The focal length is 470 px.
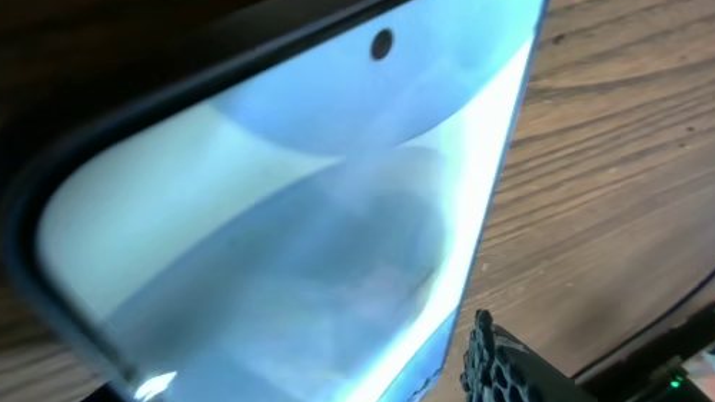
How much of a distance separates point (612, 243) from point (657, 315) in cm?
22.6

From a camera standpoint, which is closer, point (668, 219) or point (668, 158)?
point (668, 158)

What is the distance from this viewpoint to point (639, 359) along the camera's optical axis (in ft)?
1.476

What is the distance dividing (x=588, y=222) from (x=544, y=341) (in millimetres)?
107

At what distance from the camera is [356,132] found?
6.2 centimetres

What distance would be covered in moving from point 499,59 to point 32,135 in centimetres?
6.4

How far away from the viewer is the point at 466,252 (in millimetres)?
111

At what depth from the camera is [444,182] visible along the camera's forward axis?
0.083 m

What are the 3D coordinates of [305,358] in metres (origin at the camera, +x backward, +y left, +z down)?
(-0.094, 0.010, 0.031)

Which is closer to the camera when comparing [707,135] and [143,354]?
[143,354]

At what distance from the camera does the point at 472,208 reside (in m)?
0.097

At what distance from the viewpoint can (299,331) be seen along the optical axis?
0.087 metres

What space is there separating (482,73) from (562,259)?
126 millimetres

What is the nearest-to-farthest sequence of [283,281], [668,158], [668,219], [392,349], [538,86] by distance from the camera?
[283,281], [538,86], [392,349], [668,158], [668,219]

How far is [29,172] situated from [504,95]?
68 millimetres

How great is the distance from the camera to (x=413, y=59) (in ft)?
0.197

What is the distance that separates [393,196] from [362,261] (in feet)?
0.045

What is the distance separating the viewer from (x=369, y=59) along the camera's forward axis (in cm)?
5.6

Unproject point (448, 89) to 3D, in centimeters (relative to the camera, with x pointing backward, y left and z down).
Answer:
(-6.8, -1.3, -1.6)

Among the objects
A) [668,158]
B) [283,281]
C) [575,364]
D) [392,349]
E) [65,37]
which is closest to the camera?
[65,37]

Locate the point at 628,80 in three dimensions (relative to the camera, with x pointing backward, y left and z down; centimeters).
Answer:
(-11.1, -6.5, -2.9)

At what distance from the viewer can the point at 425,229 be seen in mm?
90

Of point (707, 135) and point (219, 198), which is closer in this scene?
point (219, 198)
